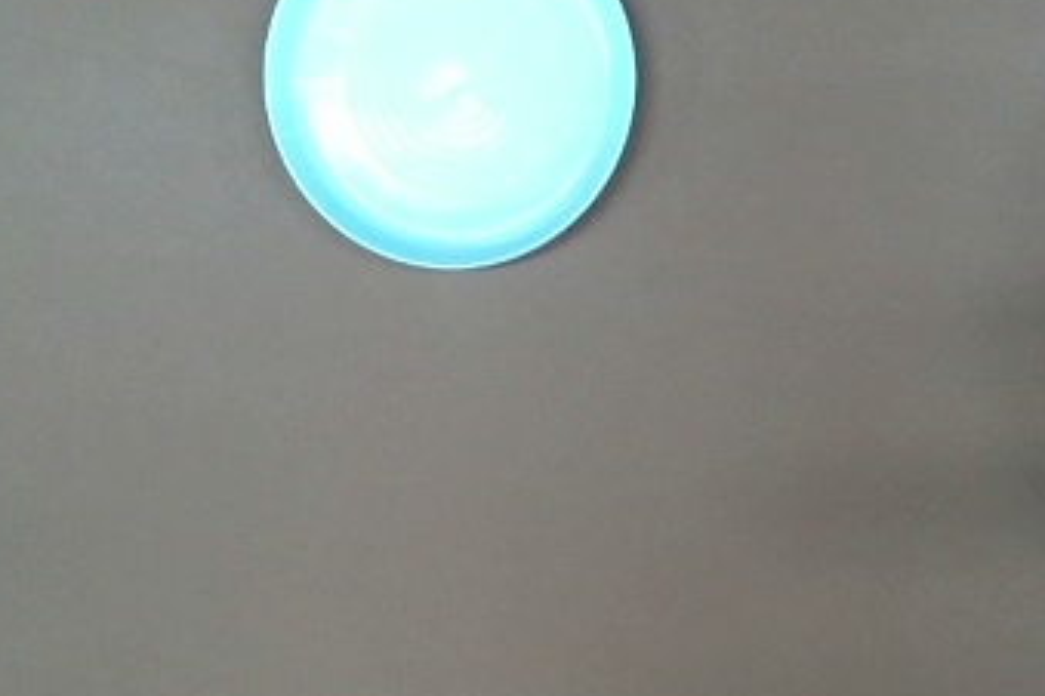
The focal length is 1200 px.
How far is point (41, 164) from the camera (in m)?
0.623
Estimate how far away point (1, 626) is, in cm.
66.4
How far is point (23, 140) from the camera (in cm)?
62.1
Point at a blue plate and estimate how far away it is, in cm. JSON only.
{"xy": [451, 66], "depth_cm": 60.1}
